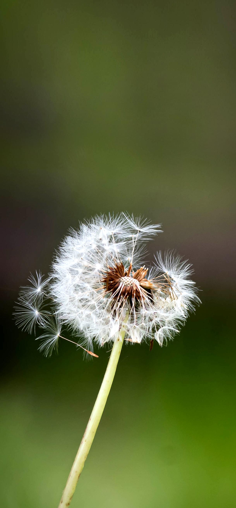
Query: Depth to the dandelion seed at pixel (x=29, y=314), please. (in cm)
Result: 9.3
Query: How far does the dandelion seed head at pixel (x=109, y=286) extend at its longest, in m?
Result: 0.042
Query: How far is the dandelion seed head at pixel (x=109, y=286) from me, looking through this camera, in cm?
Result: 8.0
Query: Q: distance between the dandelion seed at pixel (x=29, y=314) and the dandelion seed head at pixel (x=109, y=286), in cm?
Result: 2.7
